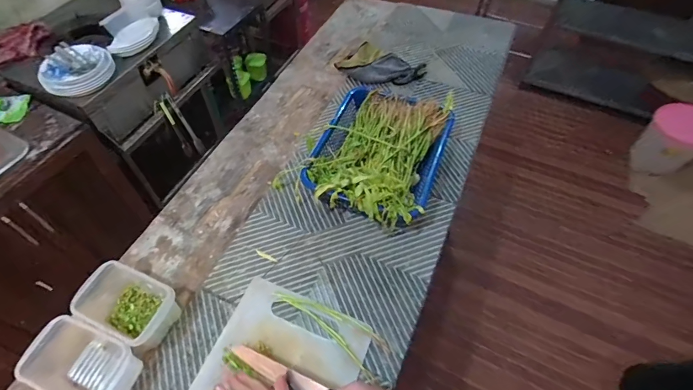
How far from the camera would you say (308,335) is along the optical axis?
646 millimetres

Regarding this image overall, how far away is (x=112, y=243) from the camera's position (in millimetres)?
1247

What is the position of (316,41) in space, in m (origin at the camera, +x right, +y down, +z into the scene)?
(-0.098, -0.476, 1.144)

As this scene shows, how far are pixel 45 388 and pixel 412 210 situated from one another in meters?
0.664

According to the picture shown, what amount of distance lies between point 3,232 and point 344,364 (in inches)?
42.35

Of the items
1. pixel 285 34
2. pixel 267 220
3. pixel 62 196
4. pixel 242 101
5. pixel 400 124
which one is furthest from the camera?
pixel 285 34

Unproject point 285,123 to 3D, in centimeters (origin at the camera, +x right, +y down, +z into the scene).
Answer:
(-16.6, -19.2, 98.3)

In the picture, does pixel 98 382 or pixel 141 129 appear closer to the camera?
pixel 98 382

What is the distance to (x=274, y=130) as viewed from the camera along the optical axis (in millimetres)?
960

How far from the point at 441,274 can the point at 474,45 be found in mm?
977

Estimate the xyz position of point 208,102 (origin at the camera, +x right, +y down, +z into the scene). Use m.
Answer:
(-0.661, -0.441, 1.706)

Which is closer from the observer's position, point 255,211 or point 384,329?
point 384,329

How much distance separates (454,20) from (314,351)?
107.3 centimetres

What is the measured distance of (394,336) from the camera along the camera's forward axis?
65.5cm

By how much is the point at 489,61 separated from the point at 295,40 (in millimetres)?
1303

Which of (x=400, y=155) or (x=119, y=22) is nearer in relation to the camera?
(x=400, y=155)

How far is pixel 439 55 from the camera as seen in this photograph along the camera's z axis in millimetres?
1140

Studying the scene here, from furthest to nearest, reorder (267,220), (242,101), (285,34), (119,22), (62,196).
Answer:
(285,34) > (242,101) > (119,22) > (62,196) > (267,220)

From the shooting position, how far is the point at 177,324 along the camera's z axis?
2.132 ft

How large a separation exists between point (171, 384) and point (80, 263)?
872 mm

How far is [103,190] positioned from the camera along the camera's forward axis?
119.8cm

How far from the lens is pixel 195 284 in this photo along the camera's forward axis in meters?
0.701

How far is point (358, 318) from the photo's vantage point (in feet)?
2.219
